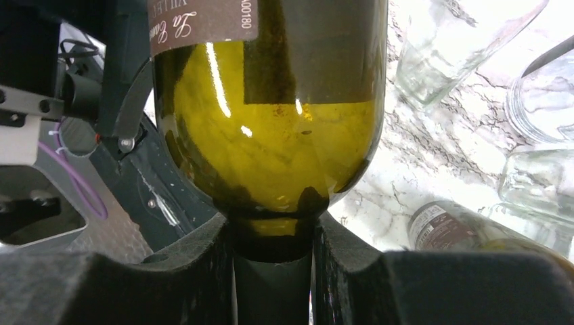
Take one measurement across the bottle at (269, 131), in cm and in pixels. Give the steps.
Real size ≈ 6.7 cm
Endpoints: (161, 131), (380, 131)
Apparent size = 380 − 161 = 219 px
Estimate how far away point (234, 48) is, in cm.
7.0
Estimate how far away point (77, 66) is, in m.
0.460
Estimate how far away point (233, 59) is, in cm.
7.1
